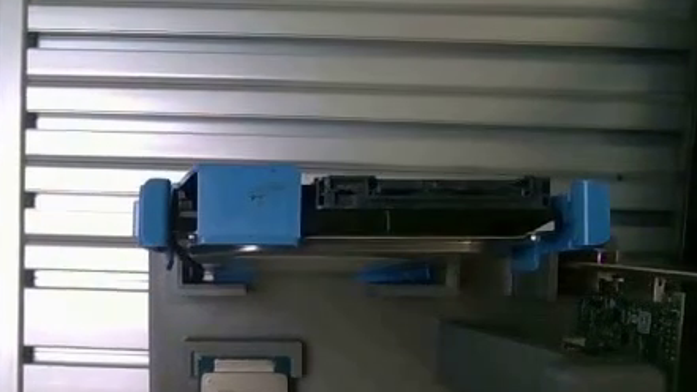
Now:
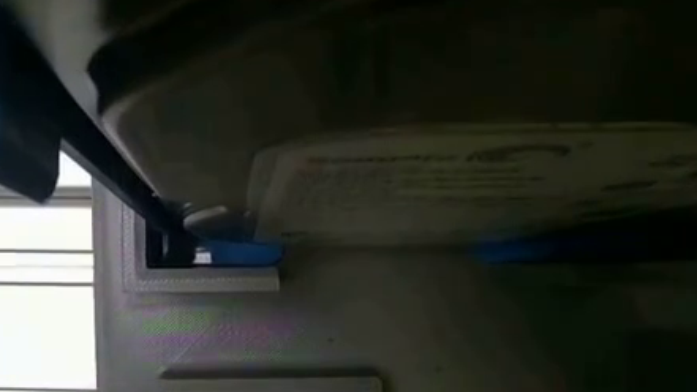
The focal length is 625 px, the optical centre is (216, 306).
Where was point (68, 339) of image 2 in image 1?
[132, 320]
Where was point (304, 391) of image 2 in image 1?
[261, 348]
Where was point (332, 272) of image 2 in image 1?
[278, 285]
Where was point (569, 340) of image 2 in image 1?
[406, 324]
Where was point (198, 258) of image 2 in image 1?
[206, 277]
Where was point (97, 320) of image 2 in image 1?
[149, 310]
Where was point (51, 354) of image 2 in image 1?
[122, 329]
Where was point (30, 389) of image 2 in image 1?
[110, 348]
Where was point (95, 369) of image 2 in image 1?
[148, 336]
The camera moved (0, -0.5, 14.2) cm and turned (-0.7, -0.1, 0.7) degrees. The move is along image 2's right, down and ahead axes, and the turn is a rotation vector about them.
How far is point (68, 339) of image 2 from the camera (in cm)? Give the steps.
Match in image 1: (132, 320)
Lens distortion: small
Corrected for the turn = (132, 320) rotated by (0.7, 0.1, -0.7) degrees = (133, 313)
Disparity in x = 133 - 68 = 65 px
Pixels from centre = 133 - 216 = -83 px
Depth = (focal length · move right - pixels from centre · move ahead) / disparity = (625 · 0 - (-83) · 14.2) / 65 = (0 - (-1178.6)) / 65 = 1178.6 / 65 = 18.1 cm
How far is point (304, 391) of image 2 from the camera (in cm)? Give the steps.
Match in image 1: (261, 348)
Lens distortion: small
Corrected for the turn = (261, 348) rotated by (0.7, 0.1, -0.7) degrees = (263, 340)
Disparity in y = 340 - 391 = -51 px
Pixels from centre = 340 - 306 = 34 px
Depth = (focal length · move down - pixels from centre · move ahead) / disparity = (625 · (-0.5) - 34 · 14.2) / (-51) = (-312.5 - 482.8) / (-51) = -795.3 / (-51) = 15.6 cm
